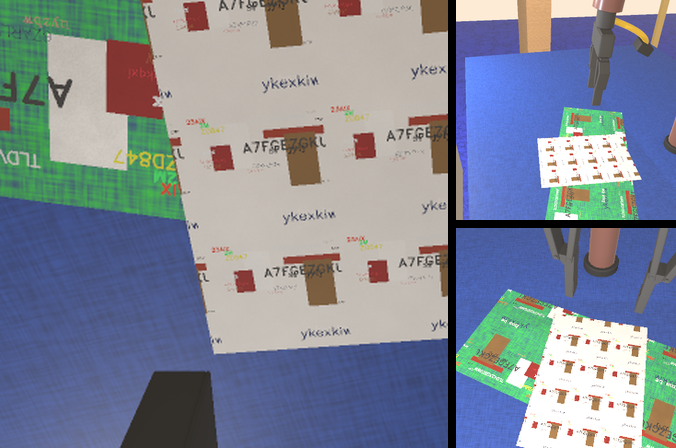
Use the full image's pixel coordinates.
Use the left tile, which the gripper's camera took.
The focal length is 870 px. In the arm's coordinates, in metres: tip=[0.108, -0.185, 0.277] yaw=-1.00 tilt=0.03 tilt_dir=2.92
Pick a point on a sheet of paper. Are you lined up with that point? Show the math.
Sheet of paper: pixel (405, 138)
Spot straight below the gripper: (404, 51)
Offset right in the picture ≈ 0.001 m
Offset up in the picture ≈ -0.040 m
Picture right, in the arm's axes = (cos(yaw), sin(yaw)) = (cos(-1.00), sin(-1.00)) = (0.540, -0.841)
Picture up, in the arm's axes = (-sin(yaw), cos(yaw)) = (0.841, 0.540)
Move = offset right × picture right + offset up × picture up = 0.001 × (0.540, -0.841) + (-0.040) × (0.841, 0.540) = (-0.033, -0.022) m
Target = tip + move = (0.108, -0.185) + (-0.033, -0.022) = (0.075, -0.207) m
Distance to move = √((-0.033)² + (-0.022)²) = 0.040 m
Lined up (within 0.02 m)? 0.040 ≥ 0.02, so no
